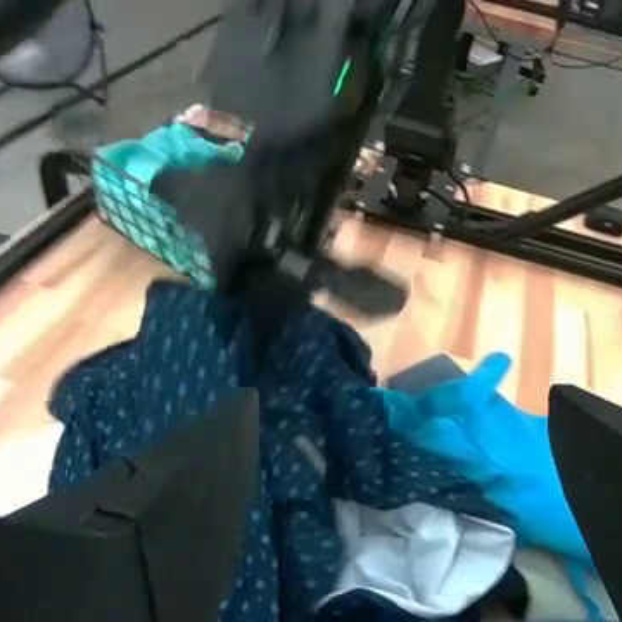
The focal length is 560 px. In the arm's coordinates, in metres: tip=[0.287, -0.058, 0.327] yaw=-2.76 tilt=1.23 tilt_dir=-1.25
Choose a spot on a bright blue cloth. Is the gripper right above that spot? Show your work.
Bright blue cloth: pixel (456, 420)
Spot straight below the gripper: below the picture
Error right in the picture ≈ 0.116 m
Error up in the picture ≈ 0.229 m
Picture right, in the arm's axes = (cos(yaw), sin(yaw)) = (cos(-2.76), sin(-2.76)) = (-0.928, -0.372)
Picture up, in the arm's axes = (-sin(yaw), cos(yaw)) = (0.372, -0.928)
Move = error right × picture right + error up × picture up = 0.116 × (-0.928, -0.372) + 0.229 × (0.372, -0.928) = (-0.022, -0.256) m
Target = tip + move = (0.287, -0.058) + (-0.022, -0.256) = (0.265, -0.314) m
Length of the move = √((-0.022)² + (-0.256)²) = 0.257 m
Lined up (within 0.02 m)? 0.257 ≥ 0.02, so no
